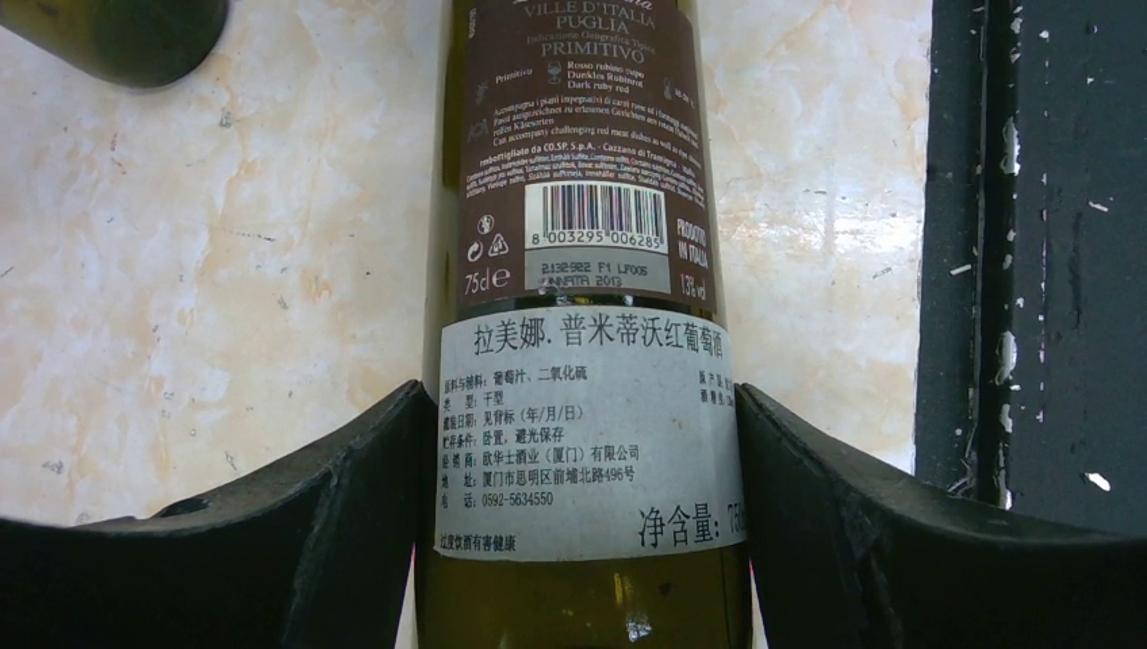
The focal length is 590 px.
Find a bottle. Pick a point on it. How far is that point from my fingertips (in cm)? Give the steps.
Where the fingertips would meet: pixel (583, 400), depth ≈ 14.9 cm
Bottle: pixel (583, 555), depth ≈ 9.8 cm
Forward = object depth - fingertip depth = 9.8 - 14.9 = -5.1 cm
Right of the fingertips ≈ 0.0 cm
Down from the fingertips ≈ 1.9 cm
Total distance = √(forward² + right² + down²) = √((-5.1)² + 0.0² + 1.9²) = 5.4 cm
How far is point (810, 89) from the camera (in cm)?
19.2
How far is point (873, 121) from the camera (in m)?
0.187
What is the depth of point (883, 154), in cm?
18.5
